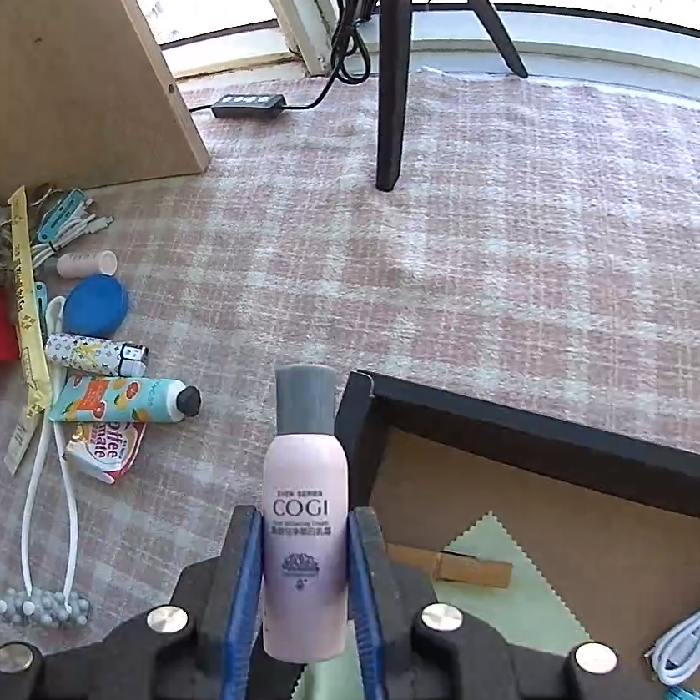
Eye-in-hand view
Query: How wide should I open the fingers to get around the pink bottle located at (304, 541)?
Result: I'd say 20 mm.
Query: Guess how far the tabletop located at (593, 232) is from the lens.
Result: Roughly 258 mm.
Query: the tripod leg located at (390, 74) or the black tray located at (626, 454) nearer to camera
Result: Looks like the black tray.
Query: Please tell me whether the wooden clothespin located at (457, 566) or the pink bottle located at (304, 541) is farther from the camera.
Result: I'd go with the wooden clothespin.
